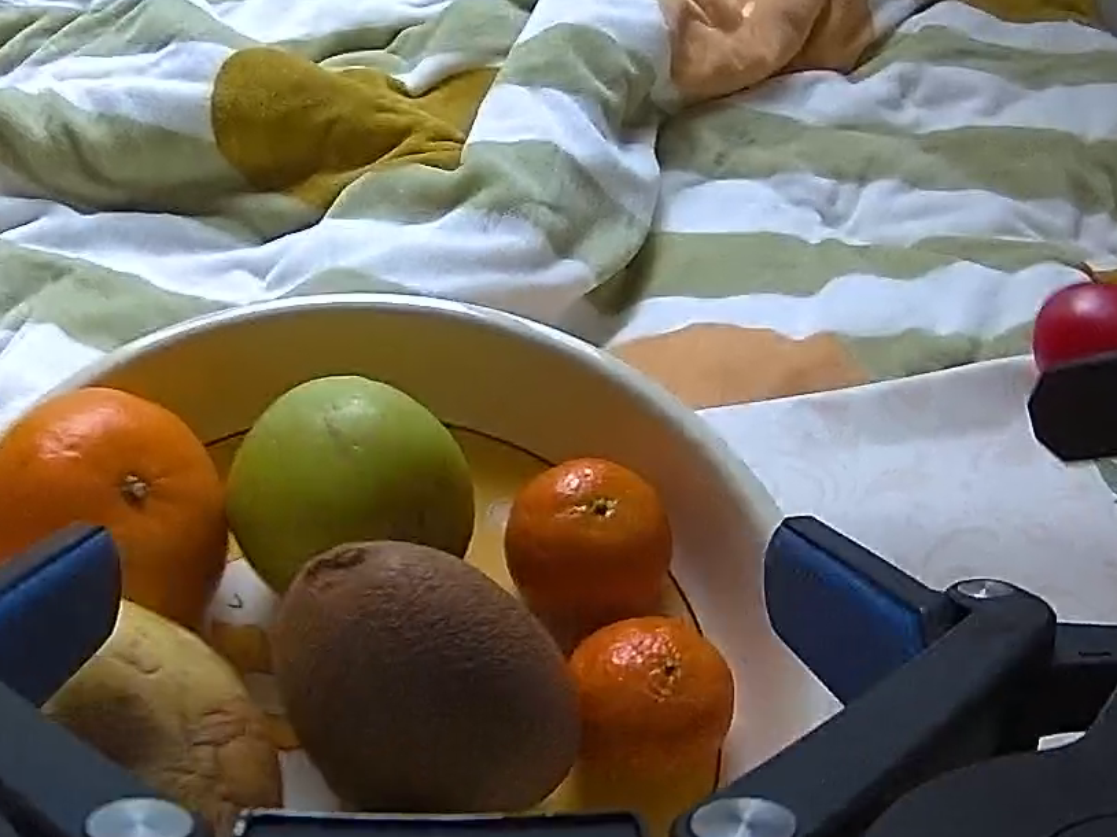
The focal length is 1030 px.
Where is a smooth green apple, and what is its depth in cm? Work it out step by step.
Pixel: (354, 501)
Opposite edges: (226, 502), (461, 450)
Apparent size = sqrt((461 - 226)**2 + (502 - 450)**2) = 241 px
Physical size ~ 5.0 cm
Distance from the camera = focal length * physical size / apparent size = 1030 * 5.0 / 241 = 21.4 cm
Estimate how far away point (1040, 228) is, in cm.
59.9
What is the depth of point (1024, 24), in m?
0.784
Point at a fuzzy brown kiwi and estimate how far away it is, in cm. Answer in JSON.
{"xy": [430, 679], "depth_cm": 16.4}
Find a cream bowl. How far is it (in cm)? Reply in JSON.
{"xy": [732, 480], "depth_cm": 21.6}
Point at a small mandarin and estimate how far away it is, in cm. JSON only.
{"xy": [649, 693], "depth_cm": 18.3}
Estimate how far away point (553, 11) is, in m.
0.675
